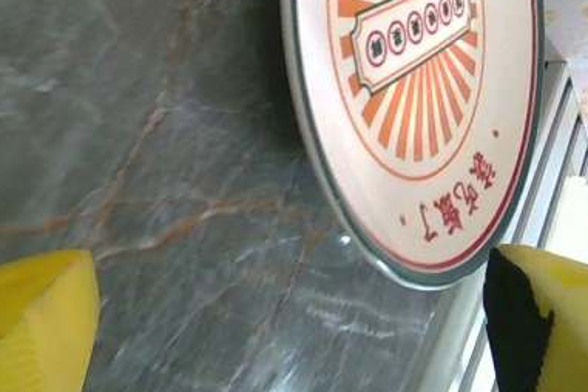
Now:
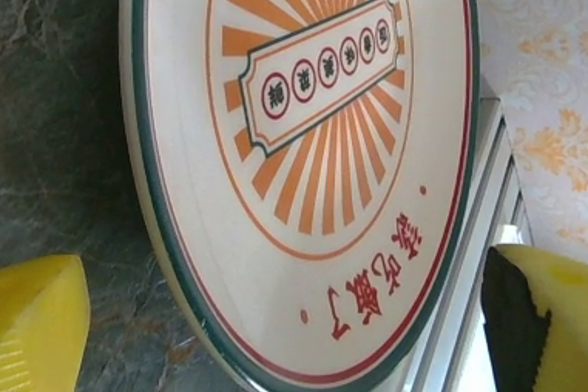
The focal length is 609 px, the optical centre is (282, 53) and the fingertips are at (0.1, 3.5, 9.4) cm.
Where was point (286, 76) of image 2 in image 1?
[383, 33]
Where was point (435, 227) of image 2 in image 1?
[507, 165]
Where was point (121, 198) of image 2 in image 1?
[272, 119]
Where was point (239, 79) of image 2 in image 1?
[350, 35]
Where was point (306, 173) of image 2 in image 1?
[400, 111]
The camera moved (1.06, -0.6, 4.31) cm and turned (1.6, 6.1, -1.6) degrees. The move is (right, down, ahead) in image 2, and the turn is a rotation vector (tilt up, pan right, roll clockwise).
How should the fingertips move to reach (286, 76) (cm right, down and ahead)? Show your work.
In image 1: (383, 33)
Lens distortion: small
Without the rotation = (383, 33) rotated by (-1.6, -6.1, 1.6) degrees = (318, 52)
Shift in x = 318 - 286 = 32 px
Pixels from centre = 318 - 282 = 36 px
Depth = (focal length · move right - pixels from centre · move ahead) / shift = (609 · 1.06 - 36 · 4.31) / 32 = (645.54 - 155.16) / 32 = 490.38 / 32 = 15.3 cm
Right of the camera = (x - centre x) · depth / focal length = (286 - 282) · 15.3 / 609 = 0.1 cm
Down from the camera = (y - centre y) · depth / focal length = (76 - 53) · 15.3 / 609 = 0.6 cm
From the fingertips = (right, down, depth) - fingertips = (0.1, 0.6, 15.3) - (0.1, 3.5, 9.4) = (0.0, -2.9, 5.9) cm
Between the fingers? no
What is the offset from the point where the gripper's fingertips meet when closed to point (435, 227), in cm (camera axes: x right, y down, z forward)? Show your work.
In image 1: (507, 165)
Lens distortion: small
Without the rotation = (507, 165) rotated by (-1.6, -6.1, 1.6) degrees = (434, 184)
Shift in y = 184 - 227 = -43 px
Pixels from centre = 184 - 53 = 131 px
Depth = (focal length · move down - pixels from centre · move ahead) / shift = (609 · (-0.6) - 131 · 4.31) / (-43) = (-365.4 - 564.61) / (-43) = -930.01 / (-43) = 21.6 cm
Right of the camera = (x - centre x) · depth / focal length = (435 - 282) · 21.6 / 609 = 5.4 cm
Down from the camera = (y - centre y) · depth / focal length = (227 - 53) · 21.6 / 609 = 6.2 cm
From the fingertips = (right, down, depth) - fingertips = (5.4, 6.2, 21.6) - (0.1, 3.5, 9.4) = (5.3, 2.7, 12.2) cm
Between the fingers? no
